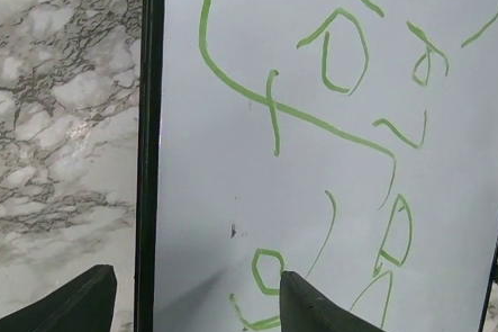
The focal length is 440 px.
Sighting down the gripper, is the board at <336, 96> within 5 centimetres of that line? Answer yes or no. No
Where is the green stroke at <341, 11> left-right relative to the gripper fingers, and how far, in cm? right by 6.2
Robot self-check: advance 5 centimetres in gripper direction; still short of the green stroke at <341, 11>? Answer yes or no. Yes
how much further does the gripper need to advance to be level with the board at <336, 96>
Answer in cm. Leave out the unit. 8.8
